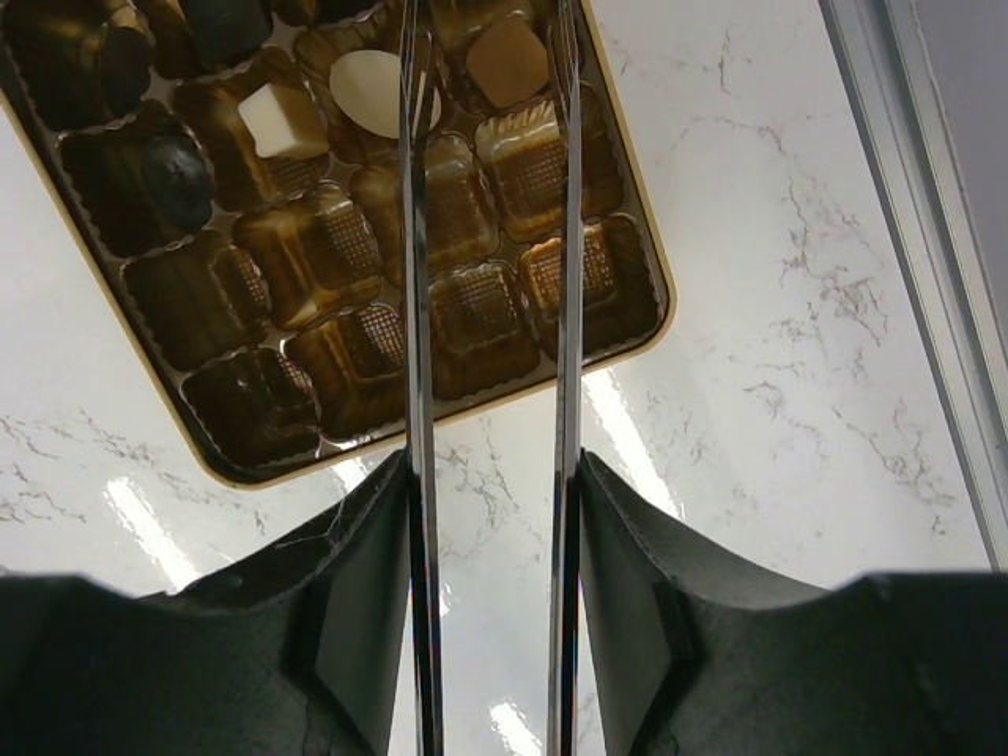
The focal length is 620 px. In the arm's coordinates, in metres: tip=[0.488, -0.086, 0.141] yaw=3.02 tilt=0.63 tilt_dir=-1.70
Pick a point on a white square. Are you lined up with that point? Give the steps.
White square: pixel (284, 118)
Spot straight below the gripper: (493, 390)
Error right in the picture ≈ -0.069 m
Error up in the picture ≈ 0.092 m
Picture right, in the arm's axes = (cos(yaw), sin(yaw)) = (cos(3.02), sin(3.02)) = (-0.993, 0.121)
Picture up, in the arm's axes = (-sin(yaw), cos(yaw)) = (-0.121, -0.993)
Move = error right × picture right + error up × picture up = -0.069 × (-0.993, 0.121) + 0.092 × (-0.121, -0.993) = (0.057, -0.100) m
Goal = tip + move = (0.488, -0.086) + (0.057, -0.100) = (0.545, -0.186) m
Distance to move = √(0.057² + (-0.100)²) = 0.115 m
Lined up (within 0.02 m)? 0.115 ≥ 0.02, so no
